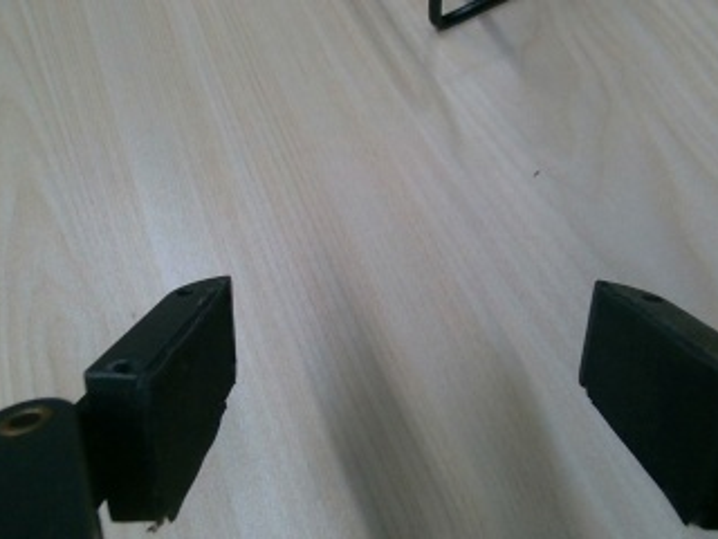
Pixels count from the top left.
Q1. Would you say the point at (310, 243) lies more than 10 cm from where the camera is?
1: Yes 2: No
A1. 1: Yes

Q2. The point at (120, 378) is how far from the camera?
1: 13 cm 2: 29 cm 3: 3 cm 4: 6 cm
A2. 4: 6 cm

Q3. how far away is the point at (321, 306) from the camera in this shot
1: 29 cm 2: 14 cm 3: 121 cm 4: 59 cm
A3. 2: 14 cm

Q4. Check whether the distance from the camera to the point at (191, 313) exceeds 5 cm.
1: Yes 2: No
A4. 1: Yes

